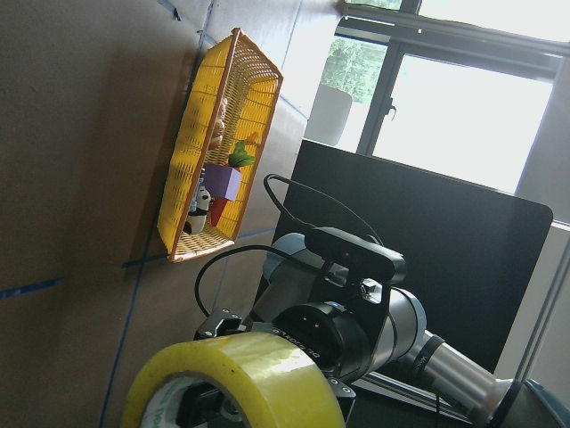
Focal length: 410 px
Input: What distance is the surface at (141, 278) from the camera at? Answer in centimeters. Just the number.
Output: 74.2
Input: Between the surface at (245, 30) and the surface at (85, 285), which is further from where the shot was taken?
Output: surface at (245, 30)
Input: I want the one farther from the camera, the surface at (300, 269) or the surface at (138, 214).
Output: surface at (138, 214)
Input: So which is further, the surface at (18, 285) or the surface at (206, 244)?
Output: surface at (206, 244)
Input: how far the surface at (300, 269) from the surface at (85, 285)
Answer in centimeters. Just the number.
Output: 35.1
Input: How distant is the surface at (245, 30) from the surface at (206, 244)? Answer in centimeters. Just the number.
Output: 43.8
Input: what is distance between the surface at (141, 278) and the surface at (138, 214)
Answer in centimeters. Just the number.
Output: 13.3
